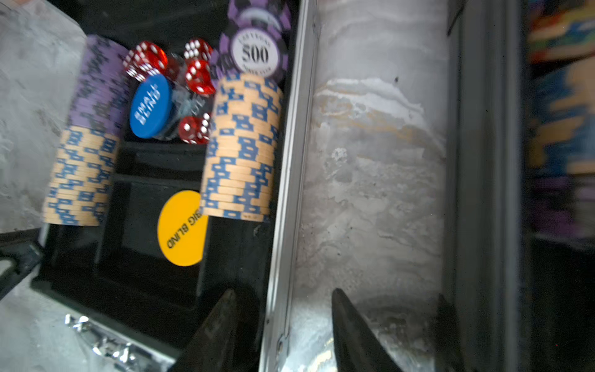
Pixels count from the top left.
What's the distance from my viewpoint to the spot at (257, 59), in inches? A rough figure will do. 4 in, roughly.
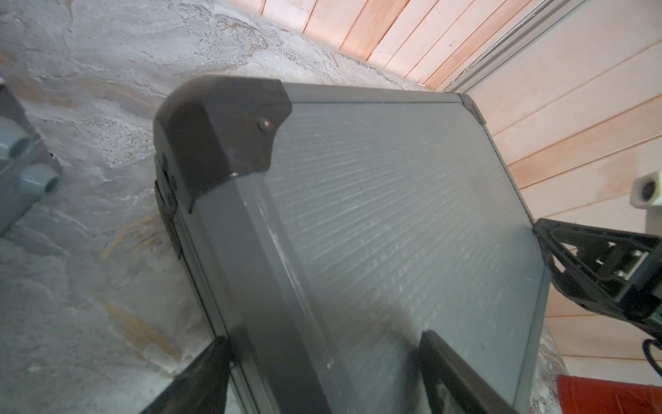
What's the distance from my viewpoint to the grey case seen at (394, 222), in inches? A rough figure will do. 4 in, roughly.
